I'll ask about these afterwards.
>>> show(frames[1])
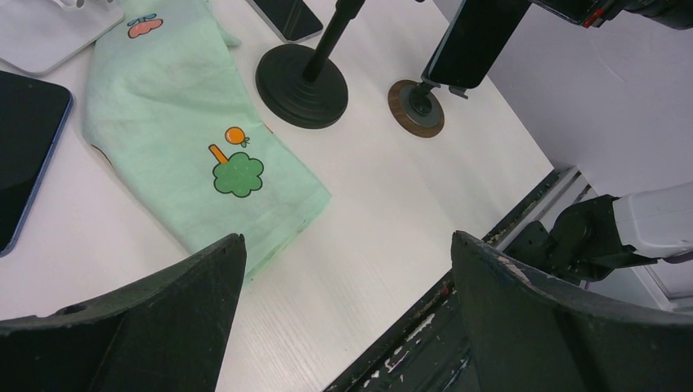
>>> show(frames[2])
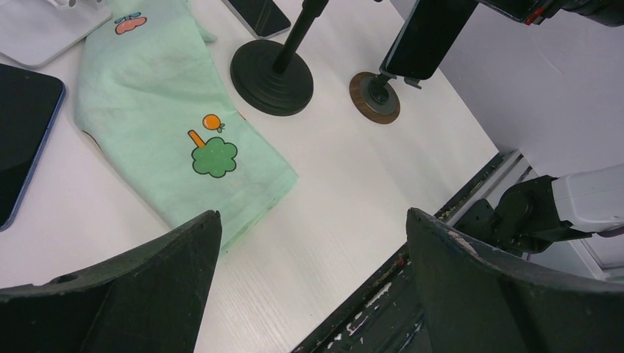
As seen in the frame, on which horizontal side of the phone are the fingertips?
right
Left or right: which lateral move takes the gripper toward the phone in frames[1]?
left
